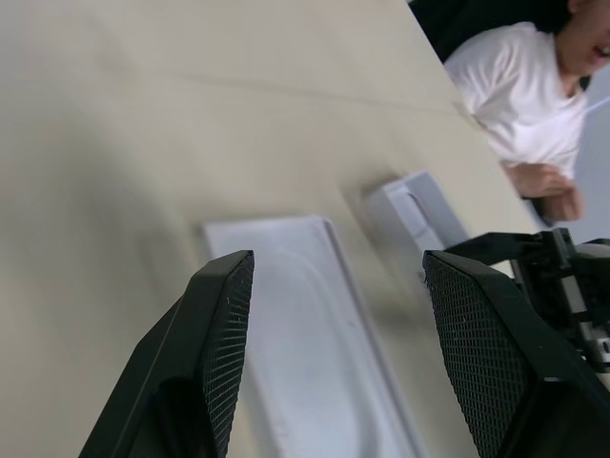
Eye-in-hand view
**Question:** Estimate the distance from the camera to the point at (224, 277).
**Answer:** It's about 79 mm away.

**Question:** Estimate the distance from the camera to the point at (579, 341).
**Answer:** It's about 191 mm away.

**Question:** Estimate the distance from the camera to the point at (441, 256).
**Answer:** It's about 98 mm away.

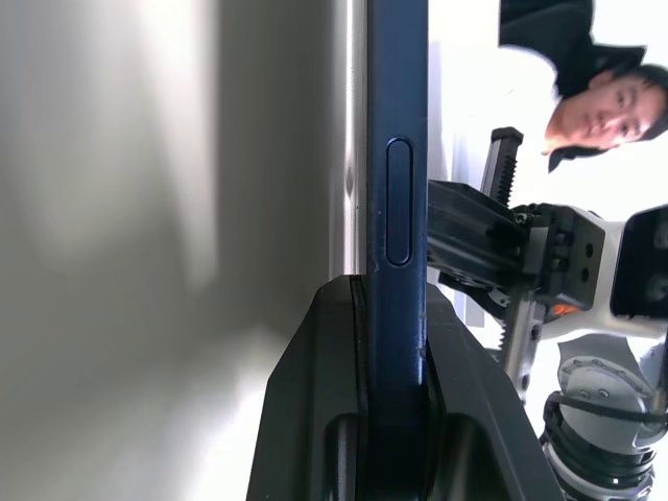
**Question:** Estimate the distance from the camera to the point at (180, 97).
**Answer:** It's about 85 mm away.

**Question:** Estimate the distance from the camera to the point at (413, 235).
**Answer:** It's about 62 mm away.

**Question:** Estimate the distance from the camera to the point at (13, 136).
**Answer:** It's about 62 mm away.

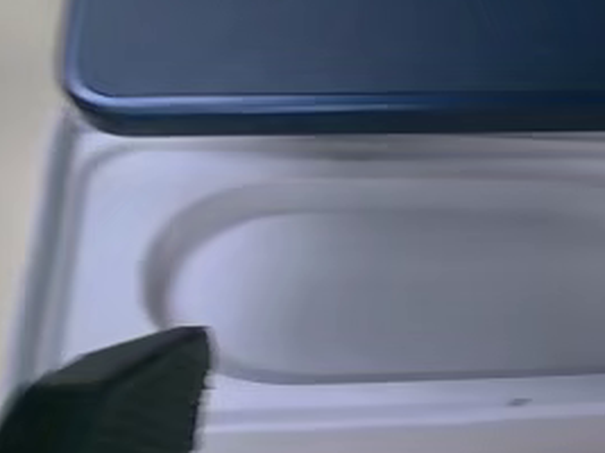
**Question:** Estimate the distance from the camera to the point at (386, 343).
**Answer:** It's about 199 mm away.

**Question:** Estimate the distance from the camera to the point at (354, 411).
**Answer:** It's about 185 mm away.

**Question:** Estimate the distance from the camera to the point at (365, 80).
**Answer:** It's about 153 mm away.

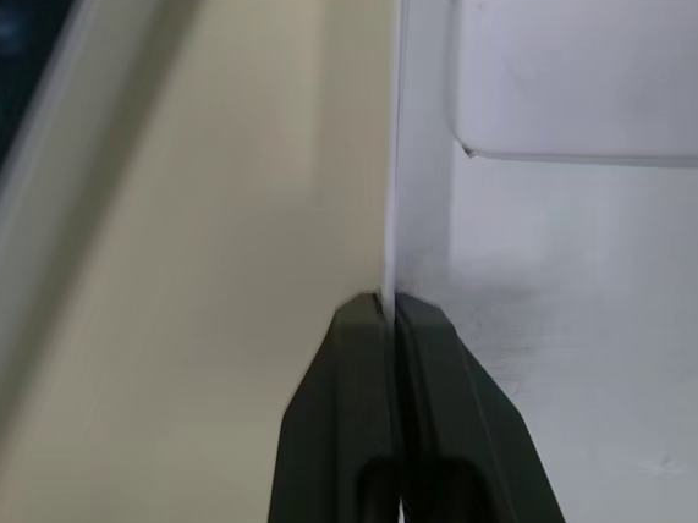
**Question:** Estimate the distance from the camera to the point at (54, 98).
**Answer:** It's about 99 mm away.

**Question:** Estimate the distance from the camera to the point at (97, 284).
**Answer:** It's about 106 mm away.

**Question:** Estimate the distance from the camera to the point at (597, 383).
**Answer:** It's about 101 mm away.

